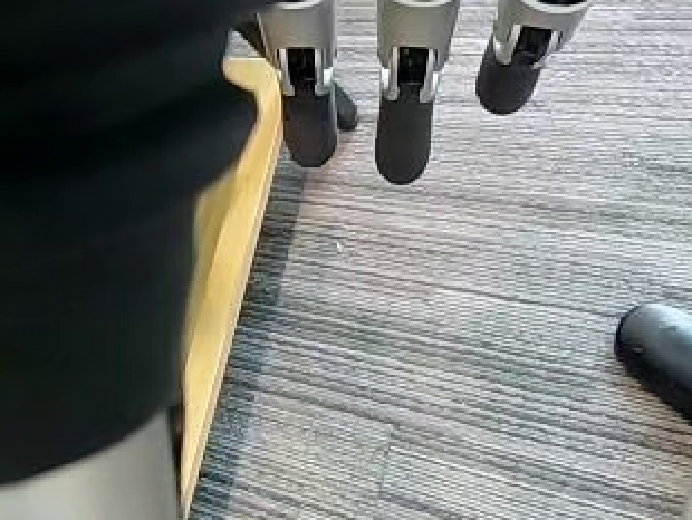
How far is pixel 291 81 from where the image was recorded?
0.454 ft

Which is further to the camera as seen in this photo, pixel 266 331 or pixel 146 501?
pixel 266 331

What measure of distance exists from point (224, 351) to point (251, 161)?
16.0cm

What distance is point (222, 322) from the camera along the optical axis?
1.850 ft

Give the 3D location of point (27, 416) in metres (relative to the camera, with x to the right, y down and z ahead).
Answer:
(-0.026, 0.013, 0.058)

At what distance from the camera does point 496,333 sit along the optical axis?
1.886ft

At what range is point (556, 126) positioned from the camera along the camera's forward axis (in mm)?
579

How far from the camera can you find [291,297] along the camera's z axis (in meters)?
0.652

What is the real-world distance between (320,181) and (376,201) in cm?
6.4

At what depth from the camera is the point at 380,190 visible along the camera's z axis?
635 millimetres

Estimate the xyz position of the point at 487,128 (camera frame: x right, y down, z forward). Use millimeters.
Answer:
(130, -121, 603)

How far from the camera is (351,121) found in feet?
2.144

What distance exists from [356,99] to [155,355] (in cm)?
62.1

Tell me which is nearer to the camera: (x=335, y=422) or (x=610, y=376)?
(x=610, y=376)

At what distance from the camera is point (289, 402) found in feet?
2.085

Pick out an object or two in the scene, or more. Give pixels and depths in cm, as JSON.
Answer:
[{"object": "carpet", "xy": [550, 402], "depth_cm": 55.2}]

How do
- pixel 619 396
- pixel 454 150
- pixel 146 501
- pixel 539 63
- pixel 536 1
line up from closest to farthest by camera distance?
pixel 146 501 → pixel 536 1 → pixel 539 63 → pixel 619 396 → pixel 454 150

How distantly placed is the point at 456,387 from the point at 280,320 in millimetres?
178
